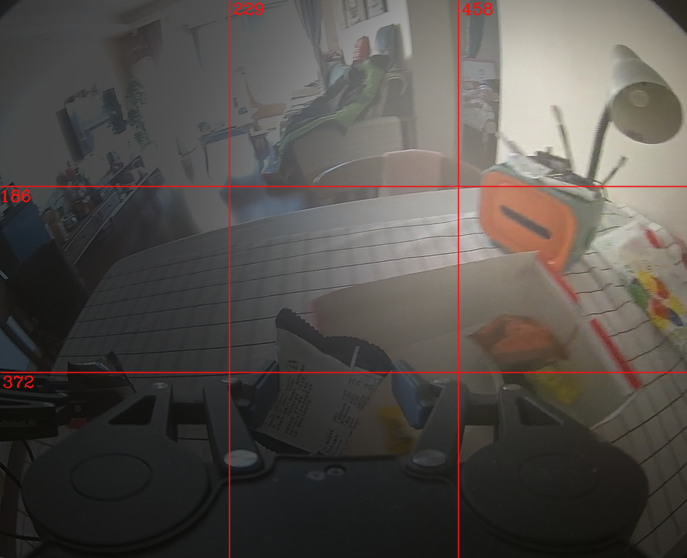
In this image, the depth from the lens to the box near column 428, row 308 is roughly 360 mm.
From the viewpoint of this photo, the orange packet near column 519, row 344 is 261 mm away.
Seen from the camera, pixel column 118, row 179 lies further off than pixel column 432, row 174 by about 2049 mm.
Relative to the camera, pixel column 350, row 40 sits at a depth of 2863 mm.
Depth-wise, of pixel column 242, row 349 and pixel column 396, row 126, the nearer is pixel column 242, row 349.
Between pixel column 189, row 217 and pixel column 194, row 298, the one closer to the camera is pixel column 194, row 298.
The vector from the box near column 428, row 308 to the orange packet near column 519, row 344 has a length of 121 mm.
